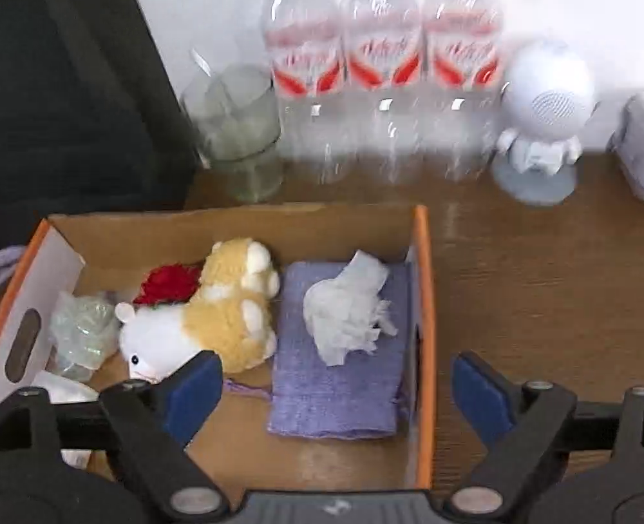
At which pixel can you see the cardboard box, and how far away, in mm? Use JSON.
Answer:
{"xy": [422, 298], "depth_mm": 280}

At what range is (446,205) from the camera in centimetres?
41.0

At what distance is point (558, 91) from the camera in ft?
1.038

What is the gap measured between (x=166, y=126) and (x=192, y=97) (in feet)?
0.135

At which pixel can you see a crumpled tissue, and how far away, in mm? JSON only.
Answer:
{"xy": [347, 308], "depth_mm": 321}

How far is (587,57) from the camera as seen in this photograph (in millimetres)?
352

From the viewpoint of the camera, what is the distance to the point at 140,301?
1.104ft

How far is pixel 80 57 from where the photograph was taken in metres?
0.287

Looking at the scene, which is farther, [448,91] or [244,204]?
[244,204]

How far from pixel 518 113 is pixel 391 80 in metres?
0.107

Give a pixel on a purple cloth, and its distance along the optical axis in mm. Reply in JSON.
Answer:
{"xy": [335, 402], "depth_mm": 304}

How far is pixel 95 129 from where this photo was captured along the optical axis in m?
0.334

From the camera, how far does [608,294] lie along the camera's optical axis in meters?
0.329

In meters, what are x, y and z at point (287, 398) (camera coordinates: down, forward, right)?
(0.092, 0.314, -0.024)

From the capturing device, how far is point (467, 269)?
0.367 metres

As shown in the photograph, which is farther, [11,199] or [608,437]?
[11,199]

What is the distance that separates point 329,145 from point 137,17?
208 millimetres

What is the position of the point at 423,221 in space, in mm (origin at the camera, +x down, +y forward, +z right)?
(-26, 310, 66)

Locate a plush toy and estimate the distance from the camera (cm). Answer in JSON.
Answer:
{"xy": [214, 310], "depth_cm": 31.1}

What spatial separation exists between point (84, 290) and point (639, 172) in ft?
1.740

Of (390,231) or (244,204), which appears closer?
(390,231)
